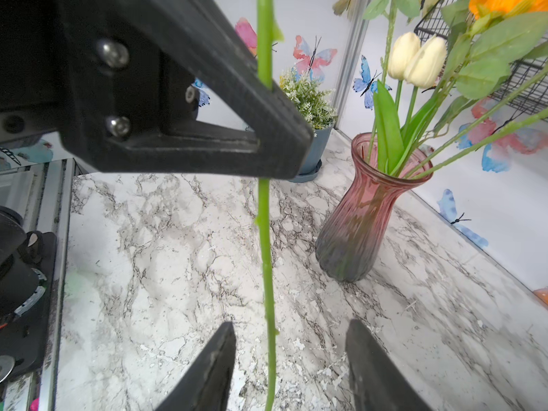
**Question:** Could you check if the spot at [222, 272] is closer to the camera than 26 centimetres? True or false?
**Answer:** false

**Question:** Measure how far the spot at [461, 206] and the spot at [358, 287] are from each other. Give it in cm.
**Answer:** I get 34.0 centimetres.

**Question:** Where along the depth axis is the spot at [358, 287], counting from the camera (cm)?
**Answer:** 38.8 centimetres from the camera.

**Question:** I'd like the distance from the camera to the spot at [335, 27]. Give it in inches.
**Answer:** Close to 24.2 inches.

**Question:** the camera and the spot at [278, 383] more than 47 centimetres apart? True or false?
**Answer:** false

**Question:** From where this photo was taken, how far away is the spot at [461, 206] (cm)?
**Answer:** Depth: 51.0 centimetres.

